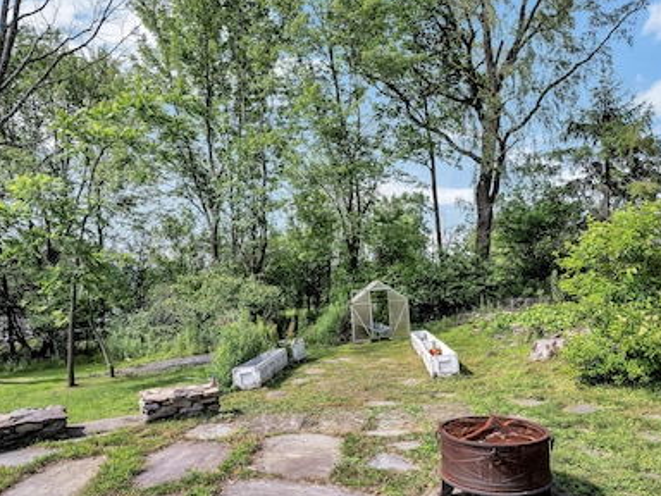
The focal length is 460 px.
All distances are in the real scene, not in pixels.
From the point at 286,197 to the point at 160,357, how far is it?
6.71 meters

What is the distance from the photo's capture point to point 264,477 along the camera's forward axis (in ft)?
12.0

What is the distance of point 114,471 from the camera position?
4029 millimetres

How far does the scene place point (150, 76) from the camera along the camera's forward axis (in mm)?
16989

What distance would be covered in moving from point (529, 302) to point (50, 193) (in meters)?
12.7

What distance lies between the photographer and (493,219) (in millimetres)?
17917

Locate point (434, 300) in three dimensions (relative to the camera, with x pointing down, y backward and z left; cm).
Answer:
(189, -1589, -374)

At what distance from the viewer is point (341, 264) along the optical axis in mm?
17472

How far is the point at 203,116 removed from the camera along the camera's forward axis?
53.0ft

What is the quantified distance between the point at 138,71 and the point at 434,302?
1279 centimetres

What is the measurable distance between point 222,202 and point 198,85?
4.15 meters

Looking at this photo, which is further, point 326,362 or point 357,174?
point 357,174

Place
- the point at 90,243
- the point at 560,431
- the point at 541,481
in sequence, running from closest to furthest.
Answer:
the point at 541,481
the point at 560,431
the point at 90,243

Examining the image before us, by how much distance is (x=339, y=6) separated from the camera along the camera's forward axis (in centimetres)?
1641

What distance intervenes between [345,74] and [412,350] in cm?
1070

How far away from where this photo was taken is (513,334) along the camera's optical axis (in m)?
9.61

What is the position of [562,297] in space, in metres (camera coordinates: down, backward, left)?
(1.45, -12.87, -6.83)

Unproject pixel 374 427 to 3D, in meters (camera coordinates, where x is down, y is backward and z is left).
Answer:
(1.98, -4.89, -0.50)

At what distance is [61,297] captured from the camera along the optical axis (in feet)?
32.9

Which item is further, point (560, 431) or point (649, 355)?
point (649, 355)

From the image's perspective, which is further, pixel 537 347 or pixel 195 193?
pixel 195 193

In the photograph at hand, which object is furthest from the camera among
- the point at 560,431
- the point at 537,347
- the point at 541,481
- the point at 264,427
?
the point at 537,347

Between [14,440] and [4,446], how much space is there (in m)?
0.10
